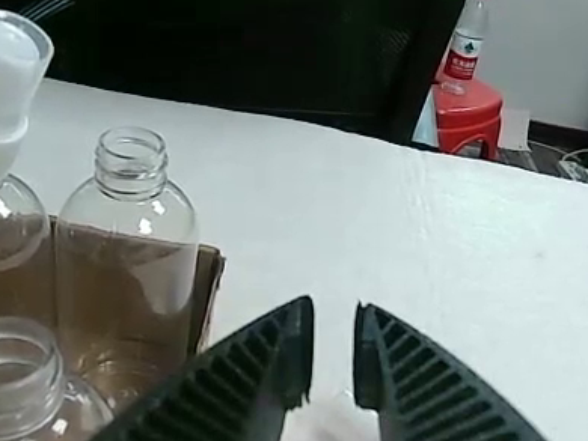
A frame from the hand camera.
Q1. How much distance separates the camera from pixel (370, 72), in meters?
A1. 0.675 meters

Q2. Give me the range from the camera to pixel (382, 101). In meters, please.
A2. 0.703 meters

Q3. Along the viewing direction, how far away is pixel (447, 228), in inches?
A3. 15.9 inches

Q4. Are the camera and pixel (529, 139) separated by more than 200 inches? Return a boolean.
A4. false

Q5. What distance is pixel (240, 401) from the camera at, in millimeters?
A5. 103 millimeters

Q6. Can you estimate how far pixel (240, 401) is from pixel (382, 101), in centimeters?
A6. 62.7 centimeters

